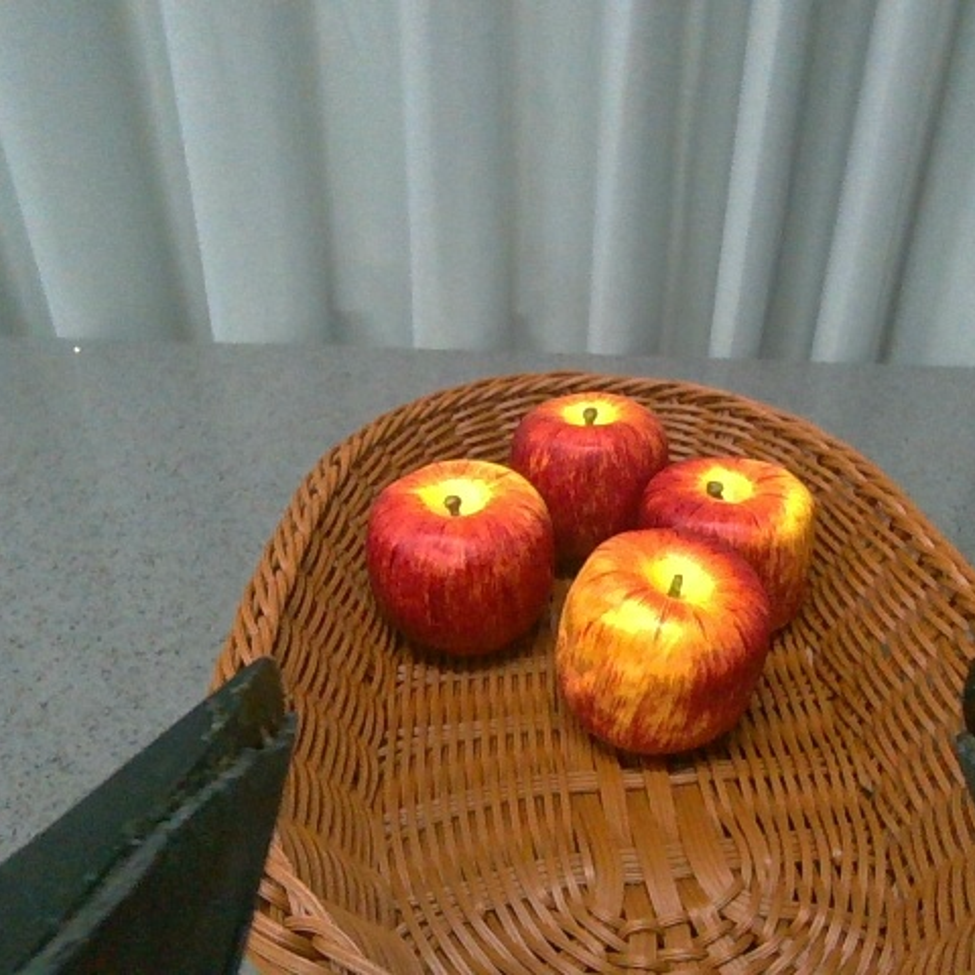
Input: What is the forward (approach-axis) distance from the jaw tips to the apple basket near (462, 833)? Report lengths in cm. Just the number.
Output: 8.4
Input: What left-right and up-down translation of the end effector aligns it with the apple basket, leaving depth alone? Report lengths in cm. Just the number. Count right and up as positive.
Output: (-3.1, -14.1)
